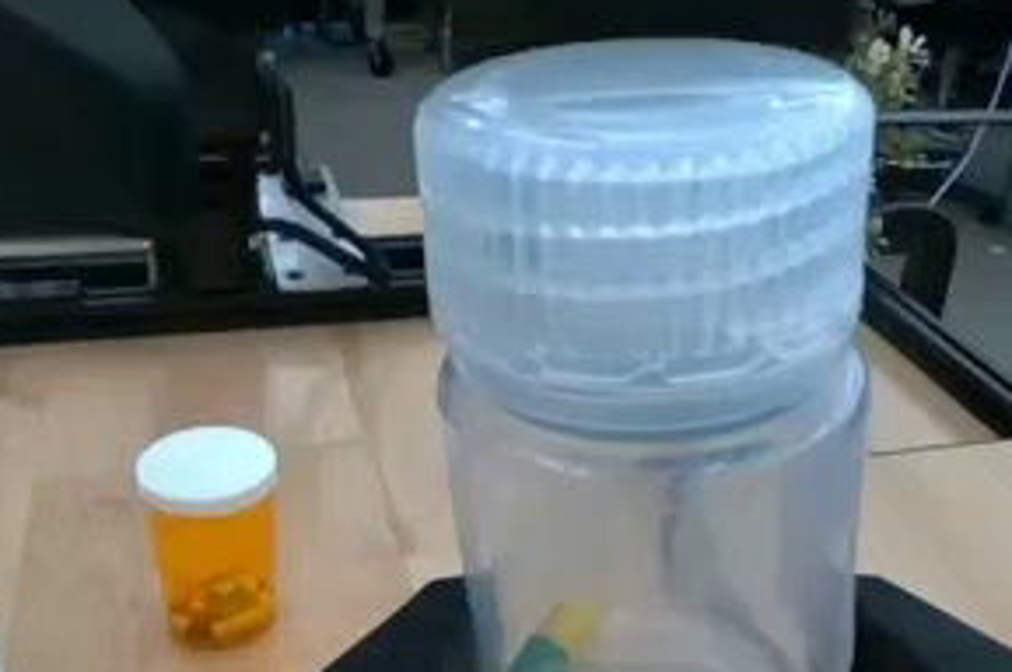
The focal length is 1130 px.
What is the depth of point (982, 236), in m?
3.064
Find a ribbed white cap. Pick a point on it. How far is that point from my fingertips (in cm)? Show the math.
Where the fingertips would meet: at (650, 616), depth ~ 10.9 cm
Ribbed white cap: at (642, 162), depth ~ 7.4 cm
Ahead = object depth - fingertip depth = 7.4 - 10.9 = -3.5 cm
Right of the fingertips ~ -0.4 cm
Down from the fingertips ~ -3.6 cm
Distance = sqrt(ahead**2 + right**2 + down**2) = sqrt((-3.5)**2 + (-0.4)**2 + (-3.6)**2) = 5.0 cm
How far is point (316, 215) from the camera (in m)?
0.638
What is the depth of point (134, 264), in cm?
60.5
